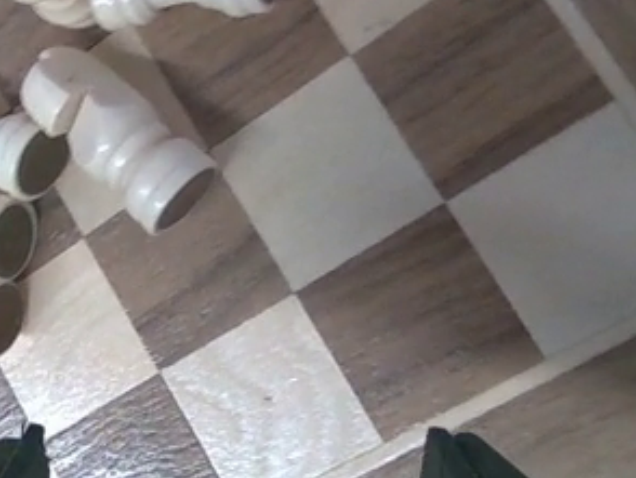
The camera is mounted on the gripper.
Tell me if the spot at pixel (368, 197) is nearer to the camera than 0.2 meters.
Yes
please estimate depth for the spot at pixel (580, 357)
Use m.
Approximately 0.143 meters
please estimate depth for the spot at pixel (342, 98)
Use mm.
Approximately 147 millimeters
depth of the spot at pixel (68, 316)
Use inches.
Approximately 6.4 inches
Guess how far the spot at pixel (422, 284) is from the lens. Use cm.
Approximately 14.7 centimeters
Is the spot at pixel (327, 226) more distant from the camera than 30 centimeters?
No
